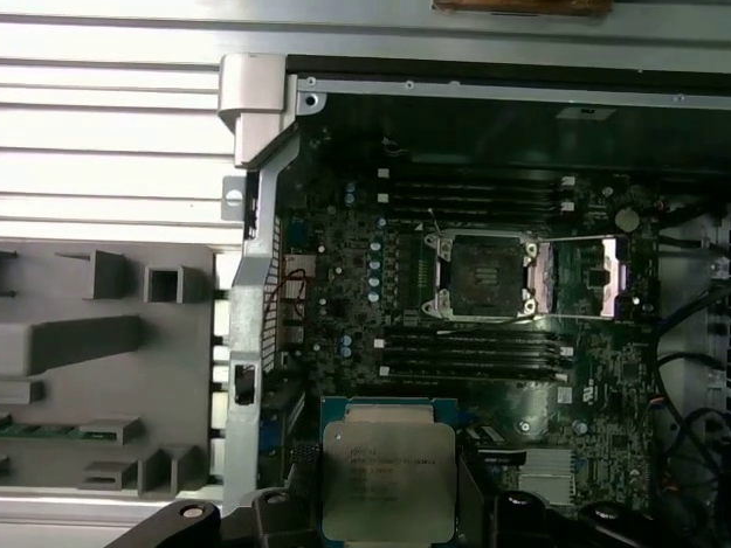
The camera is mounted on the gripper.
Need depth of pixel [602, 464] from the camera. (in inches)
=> 14.8 in
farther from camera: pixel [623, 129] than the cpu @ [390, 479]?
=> Yep
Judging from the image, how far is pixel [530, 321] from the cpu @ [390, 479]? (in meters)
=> 0.264 m
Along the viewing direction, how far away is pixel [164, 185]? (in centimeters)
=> 40.6 cm
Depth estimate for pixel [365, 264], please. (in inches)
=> 15.0 in
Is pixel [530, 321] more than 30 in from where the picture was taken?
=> Nope
